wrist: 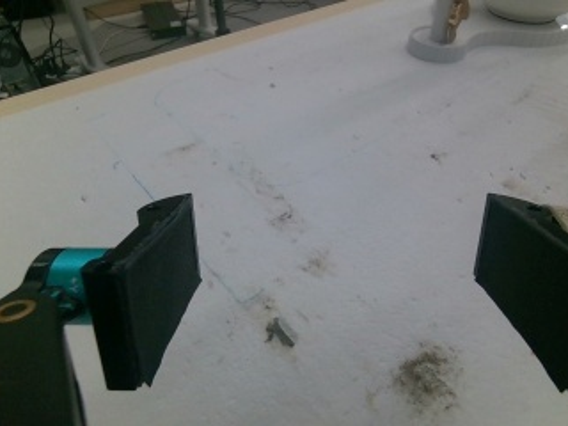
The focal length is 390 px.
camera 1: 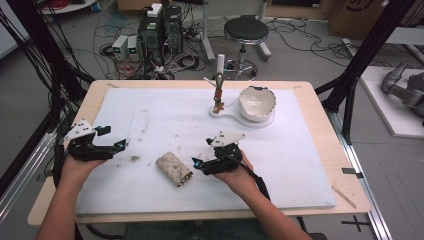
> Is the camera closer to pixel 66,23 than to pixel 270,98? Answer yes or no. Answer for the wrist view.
no
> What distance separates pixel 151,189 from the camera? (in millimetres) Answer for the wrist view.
248 millimetres
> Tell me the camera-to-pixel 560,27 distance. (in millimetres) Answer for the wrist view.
398 millimetres
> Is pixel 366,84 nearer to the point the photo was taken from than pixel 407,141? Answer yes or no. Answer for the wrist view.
no
